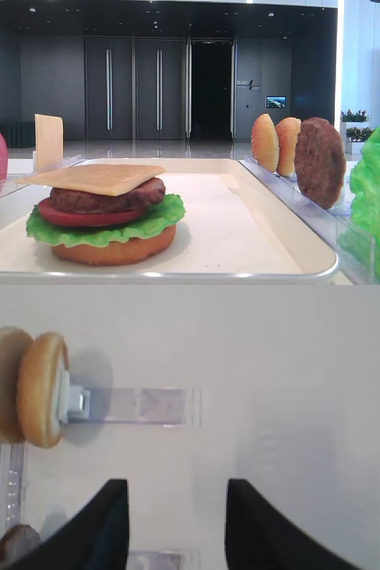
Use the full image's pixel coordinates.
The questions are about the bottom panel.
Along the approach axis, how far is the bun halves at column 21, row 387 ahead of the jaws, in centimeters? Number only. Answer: 17.4
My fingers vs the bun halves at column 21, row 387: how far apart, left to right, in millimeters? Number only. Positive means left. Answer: 112
